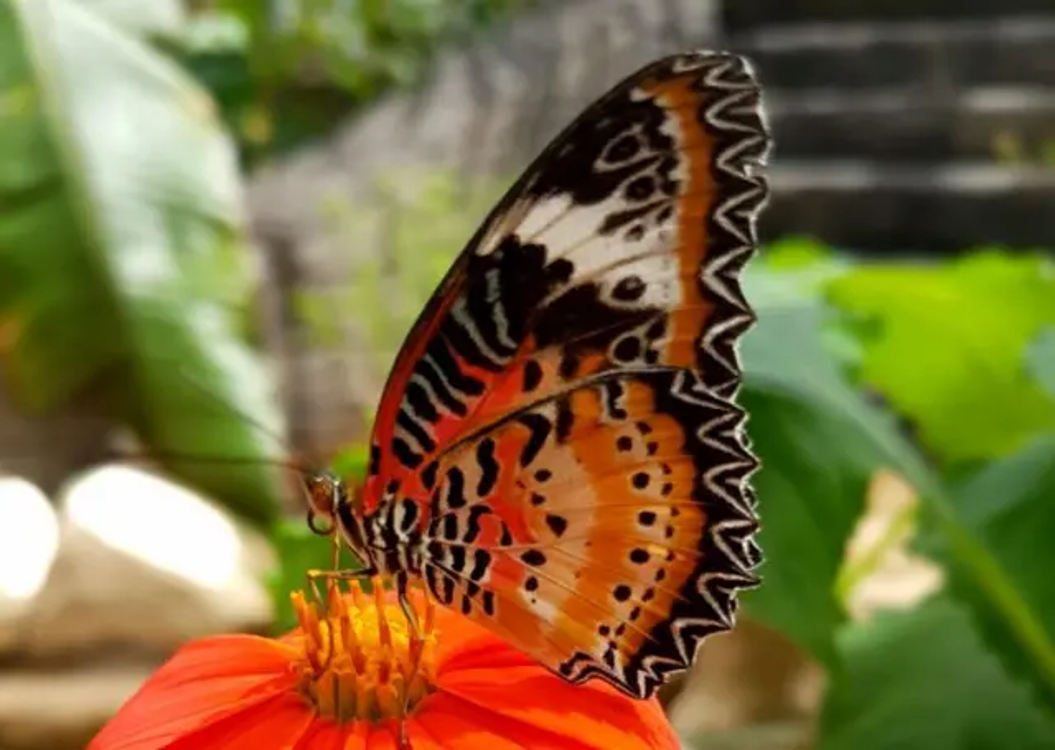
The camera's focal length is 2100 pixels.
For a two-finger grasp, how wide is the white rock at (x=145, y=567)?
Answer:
about 2.0 inches
